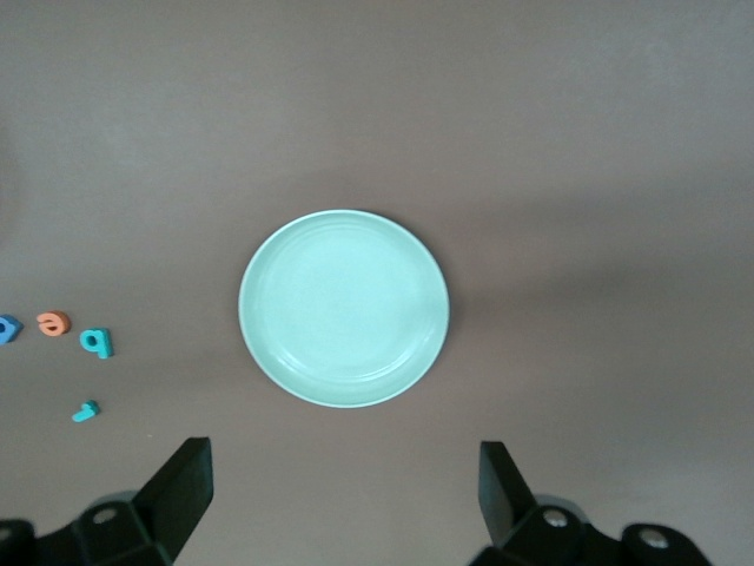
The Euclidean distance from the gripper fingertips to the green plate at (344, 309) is 29 centimetres.
